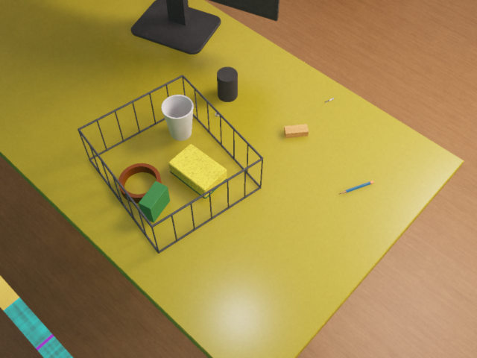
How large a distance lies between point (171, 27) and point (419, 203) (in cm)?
82.9

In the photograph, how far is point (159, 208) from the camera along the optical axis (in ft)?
3.855

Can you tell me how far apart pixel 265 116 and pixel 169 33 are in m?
0.395

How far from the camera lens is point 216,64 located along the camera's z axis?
4.781ft

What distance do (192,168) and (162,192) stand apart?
100 millimetres

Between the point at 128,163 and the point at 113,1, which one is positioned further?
the point at 113,1

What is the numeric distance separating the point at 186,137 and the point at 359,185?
0.425m

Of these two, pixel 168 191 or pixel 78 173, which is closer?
pixel 168 191

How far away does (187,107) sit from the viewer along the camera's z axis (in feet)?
4.202

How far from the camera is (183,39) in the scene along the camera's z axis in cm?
149.7

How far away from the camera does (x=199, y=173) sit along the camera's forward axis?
120.7 centimetres

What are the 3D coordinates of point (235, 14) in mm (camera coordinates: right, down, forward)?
(-13, -800, 2623)

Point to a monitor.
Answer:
[191, 22]

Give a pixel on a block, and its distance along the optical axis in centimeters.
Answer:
[296, 130], 130.5 centimeters

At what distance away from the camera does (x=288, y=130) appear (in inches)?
51.36

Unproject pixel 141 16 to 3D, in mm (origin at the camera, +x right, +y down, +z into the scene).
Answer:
(-280, -467, 1552)

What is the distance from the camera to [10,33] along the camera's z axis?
4.999 feet

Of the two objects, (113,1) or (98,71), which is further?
(113,1)

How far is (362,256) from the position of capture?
44.71 inches
